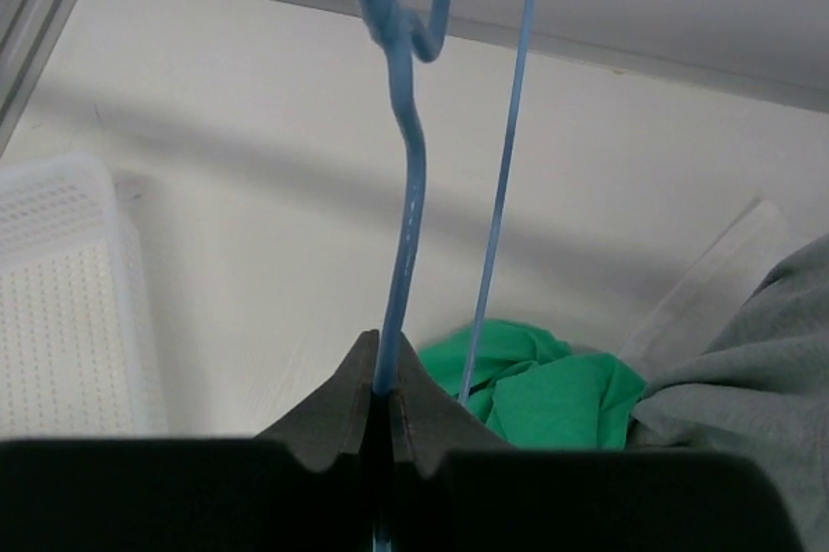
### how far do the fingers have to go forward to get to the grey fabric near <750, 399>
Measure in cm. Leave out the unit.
4.7

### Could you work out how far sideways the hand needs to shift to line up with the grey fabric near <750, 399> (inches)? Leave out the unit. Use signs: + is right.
+7.4

